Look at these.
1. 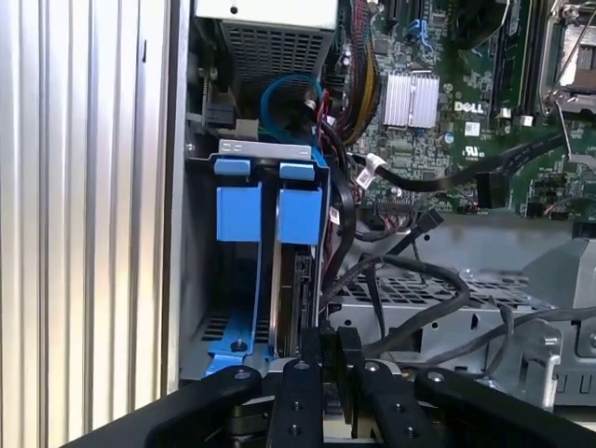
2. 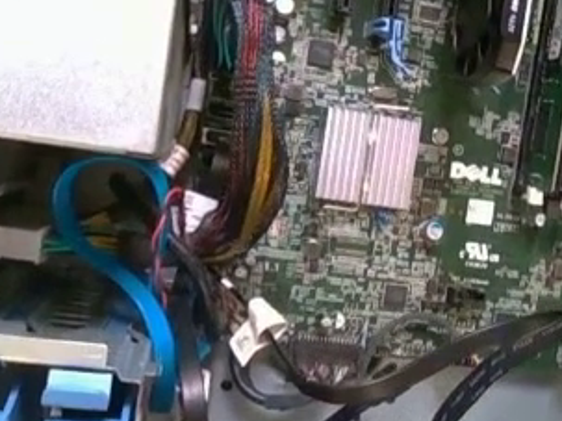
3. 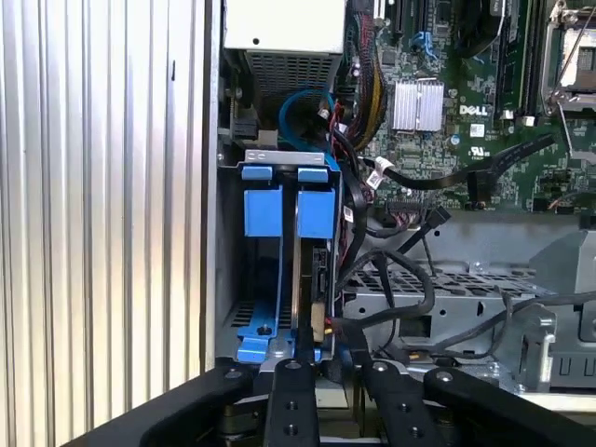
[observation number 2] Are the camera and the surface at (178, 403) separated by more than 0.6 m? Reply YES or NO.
NO
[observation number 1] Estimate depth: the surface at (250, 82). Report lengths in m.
0.247 m from the camera.
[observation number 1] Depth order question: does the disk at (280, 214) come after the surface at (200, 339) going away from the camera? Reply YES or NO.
NO
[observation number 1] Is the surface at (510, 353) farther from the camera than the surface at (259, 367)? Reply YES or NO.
YES
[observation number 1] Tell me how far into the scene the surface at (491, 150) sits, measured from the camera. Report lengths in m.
Its depth is about 0.322 m.
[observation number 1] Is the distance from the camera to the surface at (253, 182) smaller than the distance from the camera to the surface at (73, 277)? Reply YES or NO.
YES
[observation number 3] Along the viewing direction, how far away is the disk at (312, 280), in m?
0.216 m from the camera.
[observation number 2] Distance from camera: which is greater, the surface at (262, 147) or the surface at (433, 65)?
The farther one is the surface at (433, 65).
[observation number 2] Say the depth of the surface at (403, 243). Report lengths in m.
It's 0.342 m away.
